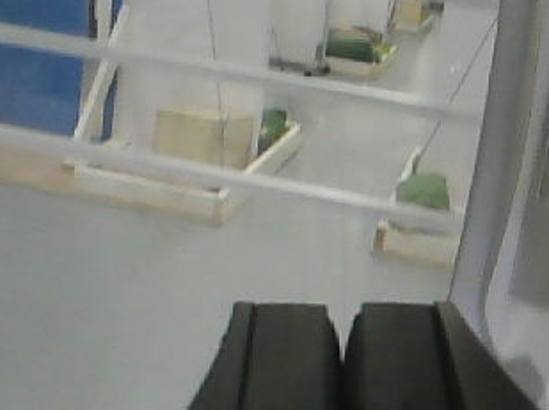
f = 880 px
1. What depth would a depth sensor at the camera report for the surface at (295, 98), in cm? A rough figure will do.
roughly 52 centimetres
2. How far is the surface at (452, 373) located from the surface at (31, 155), in cm? A rough figure will do.
roughly 52 centimetres
3. How far off is the surface at (452, 373) from whoever took this picture, in cm? A rough figure will do.
roughly 10 centimetres
4. Would you say the surface at (112, 94) sits under 100 centimetres away from the camera?
yes
5. So is the surface at (31, 155) further from the camera than 100 centimetres, would you say?
no
